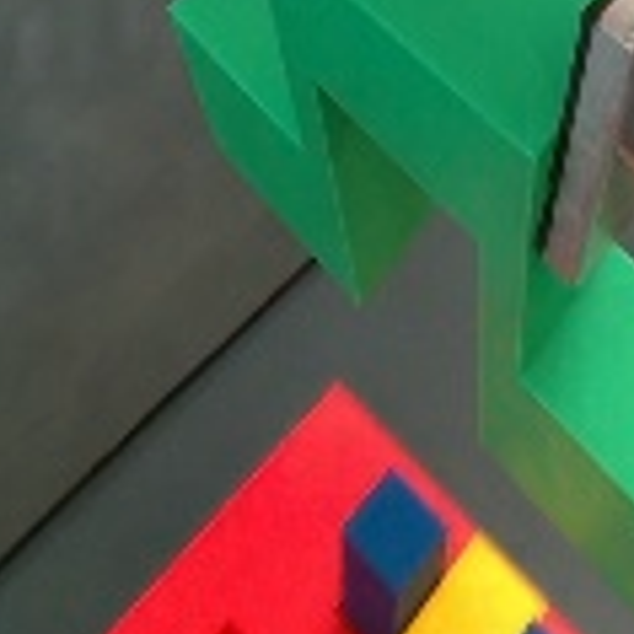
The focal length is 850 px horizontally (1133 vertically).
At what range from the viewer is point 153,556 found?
44.5 centimetres

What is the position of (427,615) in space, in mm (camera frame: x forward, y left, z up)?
(336, -44, -88)

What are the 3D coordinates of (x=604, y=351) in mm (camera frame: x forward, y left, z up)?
(167, -58, -5)

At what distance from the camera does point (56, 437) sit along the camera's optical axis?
0.455 m

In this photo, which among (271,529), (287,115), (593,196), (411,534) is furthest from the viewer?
(271,529)

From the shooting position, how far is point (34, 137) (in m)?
0.448

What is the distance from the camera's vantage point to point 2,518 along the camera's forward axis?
1.448 feet

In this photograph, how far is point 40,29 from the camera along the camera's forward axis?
0.448 metres

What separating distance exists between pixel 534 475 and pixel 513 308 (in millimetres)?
52

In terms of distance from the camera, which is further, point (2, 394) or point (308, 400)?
point (308, 400)

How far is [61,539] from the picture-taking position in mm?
452

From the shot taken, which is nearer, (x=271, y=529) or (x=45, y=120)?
(x=271, y=529)

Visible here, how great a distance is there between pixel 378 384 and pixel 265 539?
130 millimetres

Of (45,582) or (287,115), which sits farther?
(45,582)

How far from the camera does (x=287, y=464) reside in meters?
0.405

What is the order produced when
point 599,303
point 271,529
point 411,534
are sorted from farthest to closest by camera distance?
point 271,529, point 411,534, point 599,303

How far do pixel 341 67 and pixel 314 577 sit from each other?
0.254m

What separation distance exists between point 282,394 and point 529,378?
0.331 metres

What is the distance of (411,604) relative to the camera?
1.076 ft

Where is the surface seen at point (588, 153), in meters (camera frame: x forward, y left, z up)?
(0.116, -0.038, 0.017)

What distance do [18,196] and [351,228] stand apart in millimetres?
289

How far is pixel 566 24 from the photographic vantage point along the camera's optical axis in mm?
126

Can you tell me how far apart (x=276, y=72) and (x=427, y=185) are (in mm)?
69
